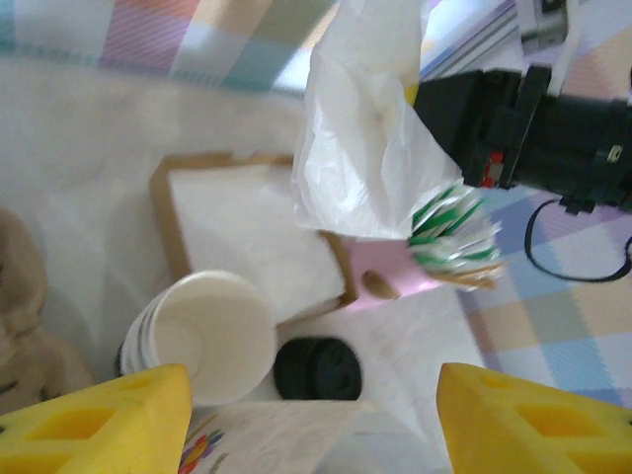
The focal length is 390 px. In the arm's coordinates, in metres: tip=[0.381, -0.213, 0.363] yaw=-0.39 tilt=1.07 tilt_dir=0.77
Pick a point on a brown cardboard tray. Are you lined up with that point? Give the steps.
Brown cardboard tray: at (166, 222)
Spot straight below the gripper: (81, 426)
Offset right in the image ~ 0.032 m
Offset up in the image ~ 0.203 m
Image right, in the arm's axes = (cos(yaw), sin(yaw)) = (cos(-0.39), sin(-0.39)) = (0.925, -0.380)
Image up, in the arm's axes = (-sin(yaw), cos(yaw)) = (0.380, 0.925)
Move = offset right * image right + offset up * image up = 0.032 * (0.925, -0.380) + 0.203 * (0.380, 0.925) = (0.107, 0.176) m
Target = tip + move = (0.381, -0.213) + (0.107, 0.176) = (0.488, -0.037) m
Length of the move = sqrt(0.107**2 + 0.176**2) = 0.206 m
Lined up (within 0.02 m)? 0.206 >= 0.02, so no
